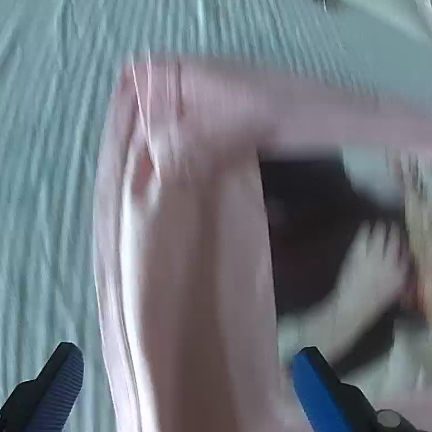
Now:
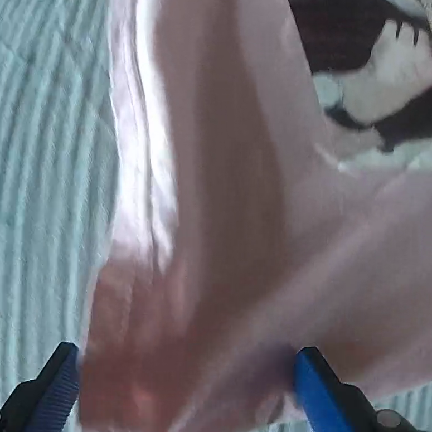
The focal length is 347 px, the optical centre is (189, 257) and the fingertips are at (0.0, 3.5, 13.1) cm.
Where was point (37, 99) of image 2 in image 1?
[36, 350]
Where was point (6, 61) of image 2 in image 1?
out of view
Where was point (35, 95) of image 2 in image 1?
[34, 345]
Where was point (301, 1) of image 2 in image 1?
[281, 220]
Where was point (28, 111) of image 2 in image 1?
[31, 357]
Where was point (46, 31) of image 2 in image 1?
[33, 256]
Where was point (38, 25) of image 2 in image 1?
[23, 242]
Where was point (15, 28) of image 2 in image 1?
[0, 239]
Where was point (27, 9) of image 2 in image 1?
[8, 211]
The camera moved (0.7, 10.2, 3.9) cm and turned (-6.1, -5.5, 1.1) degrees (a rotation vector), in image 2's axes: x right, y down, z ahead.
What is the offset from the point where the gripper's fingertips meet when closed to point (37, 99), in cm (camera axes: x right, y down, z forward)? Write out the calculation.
Same point in image 1: (36, 350)
Lens distortion: too large to triangulate
Depth: about 13.7 cm
Right of the camera: about -7.0 cm
Down from the camera: about -7.3 cm
Offset = (right, down, depth) - fingertips = (-7.0, -7.3, 13.7) - (0.0, 3.5, 13.1) = (-7.0, -10.8, 0.6) cm
Between the fingers? no
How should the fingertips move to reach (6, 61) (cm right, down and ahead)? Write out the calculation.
Same point in image 1: out of view, so can't triangulate
Depth: about 14.1 cm
Right of the camera: about -9.6 cm
Down from the camera: about -10.3 cm
Offset = (right, down, depth) - fingertips = (-9.6, -10.3, 14.1) - (0.0, 3.5, 13.1) = (-9.6, -13.8, 1.0) cm
Between the fingers? no
